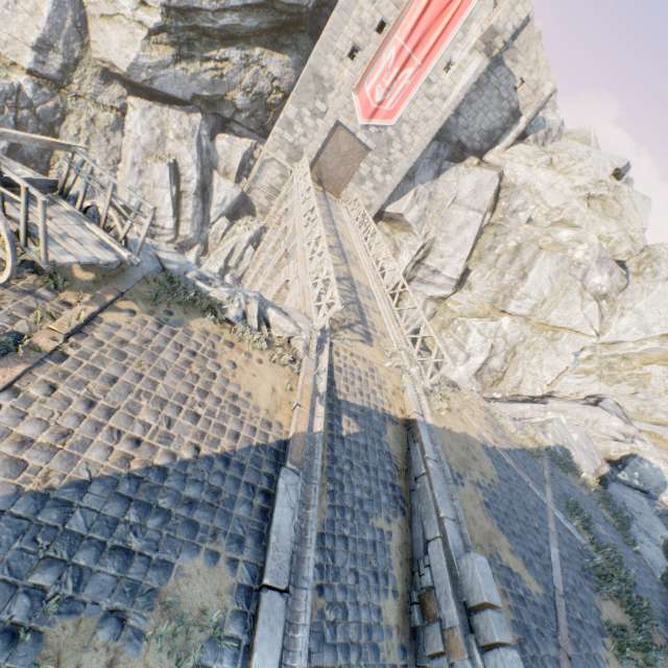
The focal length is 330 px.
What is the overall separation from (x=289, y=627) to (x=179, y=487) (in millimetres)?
2169

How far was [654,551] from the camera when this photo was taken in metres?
12.4

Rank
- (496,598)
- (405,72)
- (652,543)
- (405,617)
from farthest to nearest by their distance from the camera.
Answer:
(405,72), (652,543), (405,617), (496,598)

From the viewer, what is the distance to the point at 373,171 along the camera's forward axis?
78.0 feet

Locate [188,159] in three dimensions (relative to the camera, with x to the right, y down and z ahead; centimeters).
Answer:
(-896, -1076, 2056)

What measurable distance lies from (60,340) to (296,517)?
427 centimetres

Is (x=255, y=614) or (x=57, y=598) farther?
(x=255, y=614)

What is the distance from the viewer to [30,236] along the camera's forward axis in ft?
14.9

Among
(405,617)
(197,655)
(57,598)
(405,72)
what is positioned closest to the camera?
(57,598)

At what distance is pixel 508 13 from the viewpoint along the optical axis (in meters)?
18.9

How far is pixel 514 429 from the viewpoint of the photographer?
514 inches

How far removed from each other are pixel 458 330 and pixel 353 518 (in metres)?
20.8

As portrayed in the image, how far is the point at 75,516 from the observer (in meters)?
3.59

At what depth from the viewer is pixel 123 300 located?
6055 mm

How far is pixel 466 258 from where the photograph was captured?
85.1 feet

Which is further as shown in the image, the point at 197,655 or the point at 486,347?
the point at 486,347

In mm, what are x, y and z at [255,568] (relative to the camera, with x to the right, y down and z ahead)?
(-1008, 2998, 4273)

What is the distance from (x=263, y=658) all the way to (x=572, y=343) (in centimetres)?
2476

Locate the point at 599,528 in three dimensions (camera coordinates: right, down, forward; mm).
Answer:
(9221, 6757, 11594)

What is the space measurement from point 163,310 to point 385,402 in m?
6.05

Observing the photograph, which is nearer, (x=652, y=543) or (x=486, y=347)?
(x=652, y=543)

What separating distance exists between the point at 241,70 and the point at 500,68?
58.0 feet

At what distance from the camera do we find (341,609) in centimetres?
555
